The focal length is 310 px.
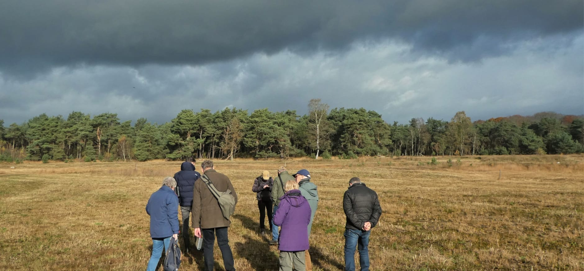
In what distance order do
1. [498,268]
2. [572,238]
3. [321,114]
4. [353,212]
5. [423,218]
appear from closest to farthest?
[353,212]
[498,268]
[572,238]
[423,218]
[321,114]

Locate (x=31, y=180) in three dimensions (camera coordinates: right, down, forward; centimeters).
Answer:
(-2394, 415, 2869)

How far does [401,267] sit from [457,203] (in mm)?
10529

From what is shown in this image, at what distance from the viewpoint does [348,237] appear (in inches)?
234

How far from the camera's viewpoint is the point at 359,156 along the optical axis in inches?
2926

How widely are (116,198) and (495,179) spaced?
31.0m

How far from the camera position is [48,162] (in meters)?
77.9

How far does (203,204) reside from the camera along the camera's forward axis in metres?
5.71

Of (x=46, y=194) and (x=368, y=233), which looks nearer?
(x=368, y=233)

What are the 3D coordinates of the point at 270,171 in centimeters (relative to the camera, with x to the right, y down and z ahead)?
(-287, 483, 4209)

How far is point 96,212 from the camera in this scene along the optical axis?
45.8ft

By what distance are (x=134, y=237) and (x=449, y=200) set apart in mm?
14885

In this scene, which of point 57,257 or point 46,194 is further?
point 46,194

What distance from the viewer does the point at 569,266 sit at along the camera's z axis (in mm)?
7094

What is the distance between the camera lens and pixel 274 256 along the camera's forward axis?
25.6 ft

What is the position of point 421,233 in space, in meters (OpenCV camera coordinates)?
(4.17, 3.15, 10.07)

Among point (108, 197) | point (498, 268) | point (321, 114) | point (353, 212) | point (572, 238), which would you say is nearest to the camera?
point (353, 212)

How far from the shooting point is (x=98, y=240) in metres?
9.33

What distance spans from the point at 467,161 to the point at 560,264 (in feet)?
194

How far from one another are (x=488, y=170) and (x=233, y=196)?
1686 inches

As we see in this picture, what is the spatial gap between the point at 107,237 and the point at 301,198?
767 centimetres

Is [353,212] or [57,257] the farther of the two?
[57,257]

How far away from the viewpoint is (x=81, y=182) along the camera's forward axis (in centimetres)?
2722
